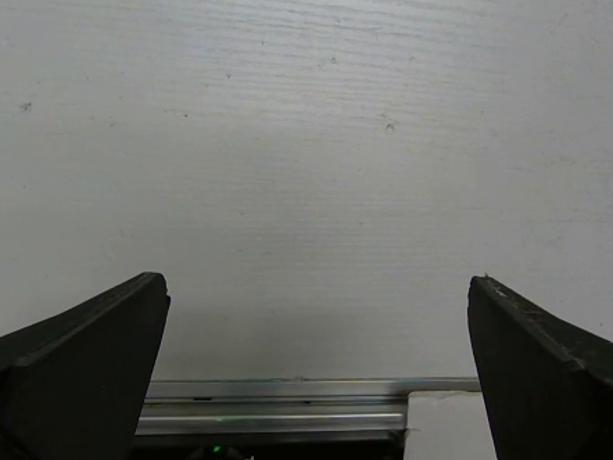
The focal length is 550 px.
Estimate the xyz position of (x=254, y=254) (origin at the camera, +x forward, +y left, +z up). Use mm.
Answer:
(273, 25, -12)

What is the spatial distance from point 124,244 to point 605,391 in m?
0.233

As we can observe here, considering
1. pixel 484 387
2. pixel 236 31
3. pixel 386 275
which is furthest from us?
pixel 386 275

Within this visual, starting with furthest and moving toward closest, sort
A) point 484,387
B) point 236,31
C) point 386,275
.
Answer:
point 386,275 > point 236,31 > point 484,387

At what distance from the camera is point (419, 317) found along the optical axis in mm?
286

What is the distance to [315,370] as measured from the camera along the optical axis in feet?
0.943

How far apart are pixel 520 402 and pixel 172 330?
0.667ft

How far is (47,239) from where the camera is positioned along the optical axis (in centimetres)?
26.3

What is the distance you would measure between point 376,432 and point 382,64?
19.3 centimetres

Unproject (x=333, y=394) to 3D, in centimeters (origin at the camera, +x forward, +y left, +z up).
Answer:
(29.1, -1.5, -8.8)

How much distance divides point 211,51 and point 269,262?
0.342ft

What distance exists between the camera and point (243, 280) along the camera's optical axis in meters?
0.275

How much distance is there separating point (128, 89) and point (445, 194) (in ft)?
0.530

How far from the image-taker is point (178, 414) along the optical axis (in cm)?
28.5

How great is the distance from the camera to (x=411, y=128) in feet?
0.878

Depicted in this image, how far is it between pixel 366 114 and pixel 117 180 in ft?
0.405

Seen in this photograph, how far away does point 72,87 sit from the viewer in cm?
25.2

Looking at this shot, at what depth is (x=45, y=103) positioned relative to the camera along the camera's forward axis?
252 mm

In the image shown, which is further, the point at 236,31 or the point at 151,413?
the point at 151,413

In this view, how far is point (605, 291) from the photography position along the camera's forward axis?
0.961 feet

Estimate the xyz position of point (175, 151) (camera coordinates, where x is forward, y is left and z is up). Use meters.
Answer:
(0.261, 0.062, 0.037)

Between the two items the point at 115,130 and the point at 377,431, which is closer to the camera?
the point at 115,130

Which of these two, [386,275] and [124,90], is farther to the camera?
[386,275]
